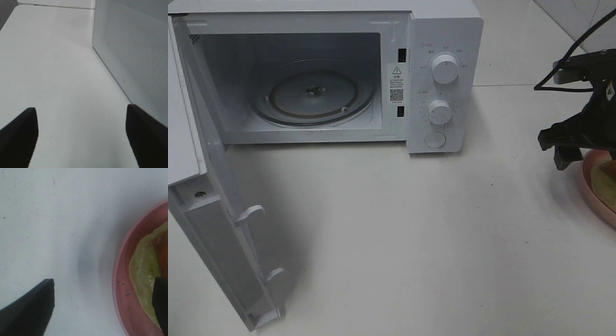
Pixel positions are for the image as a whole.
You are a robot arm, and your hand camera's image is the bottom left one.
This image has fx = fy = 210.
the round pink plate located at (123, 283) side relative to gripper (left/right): right
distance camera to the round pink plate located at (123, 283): 7 inches
